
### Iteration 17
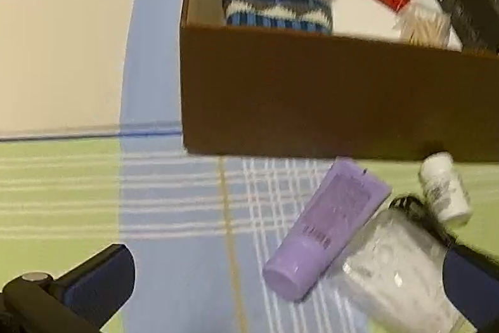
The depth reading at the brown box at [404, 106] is 279 mm.

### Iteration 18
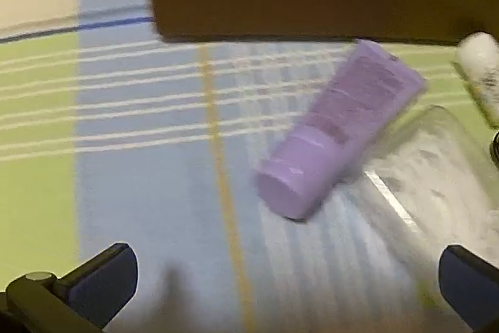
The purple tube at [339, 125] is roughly 31 mm across.
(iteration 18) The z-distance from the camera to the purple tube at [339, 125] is 206 mm.
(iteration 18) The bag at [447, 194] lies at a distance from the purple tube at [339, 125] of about 57 mm.
